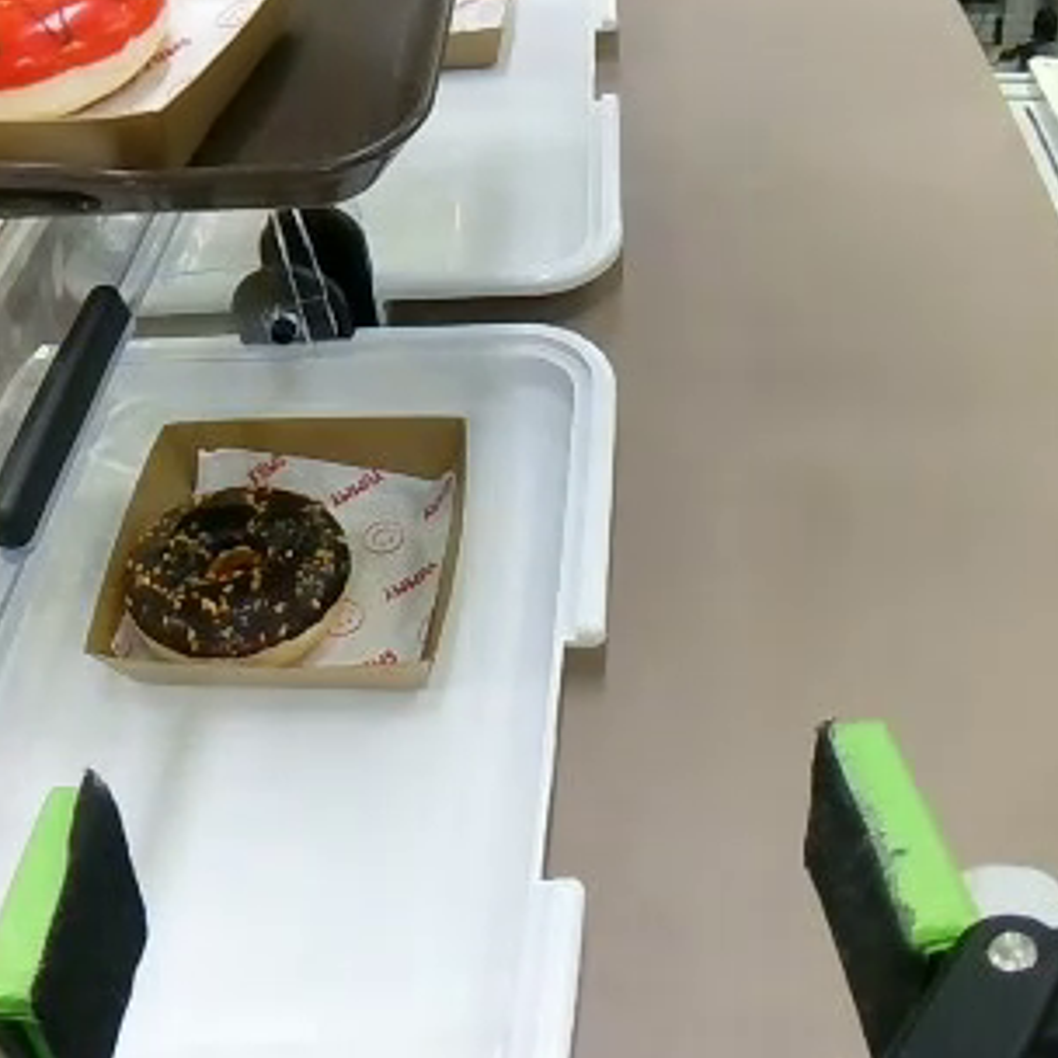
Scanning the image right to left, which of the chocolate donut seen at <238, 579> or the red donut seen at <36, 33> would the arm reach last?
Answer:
the red donut
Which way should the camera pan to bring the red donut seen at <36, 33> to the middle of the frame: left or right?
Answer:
left
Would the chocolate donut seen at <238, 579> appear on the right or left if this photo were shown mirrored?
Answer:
right
